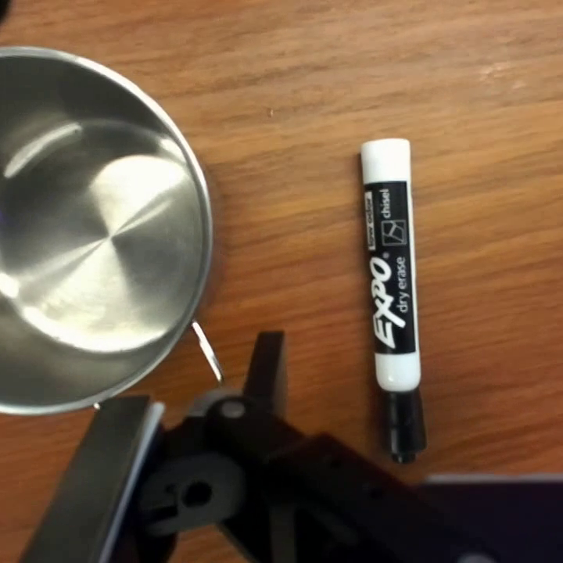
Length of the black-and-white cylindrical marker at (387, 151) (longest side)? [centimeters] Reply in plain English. The length of the black-and-white cylindrical marker at (387, 151) is about 12.9 centimeters.
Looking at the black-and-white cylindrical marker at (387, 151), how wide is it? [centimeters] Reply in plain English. The black-and-white cylindrical marker at (387, 151) has a width of 1.7 centimeters.
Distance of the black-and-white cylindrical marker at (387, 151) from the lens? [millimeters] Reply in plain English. In this image, the depth of the black-and-white cylindrical marker at (387, 151) is roughly 221 millimeters.
